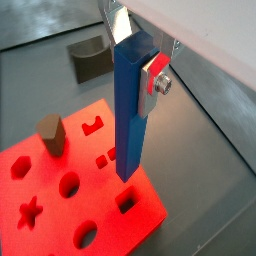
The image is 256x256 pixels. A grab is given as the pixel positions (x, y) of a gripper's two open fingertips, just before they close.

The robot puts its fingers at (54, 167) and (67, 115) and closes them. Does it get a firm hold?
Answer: Yes

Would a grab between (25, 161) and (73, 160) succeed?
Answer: No

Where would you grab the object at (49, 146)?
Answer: [[38, 149], [70, 126]]

